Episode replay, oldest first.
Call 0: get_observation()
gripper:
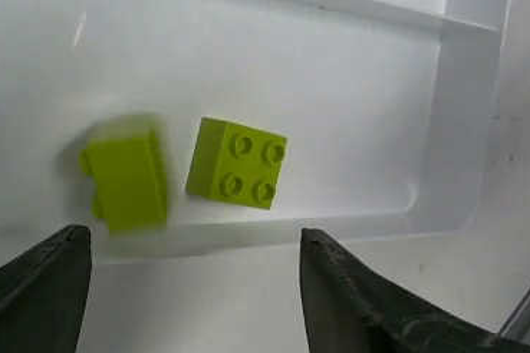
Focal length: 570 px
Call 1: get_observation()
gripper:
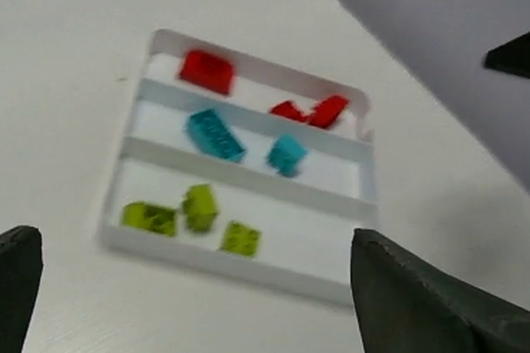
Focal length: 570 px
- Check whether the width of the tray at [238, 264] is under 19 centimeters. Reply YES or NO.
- NO.
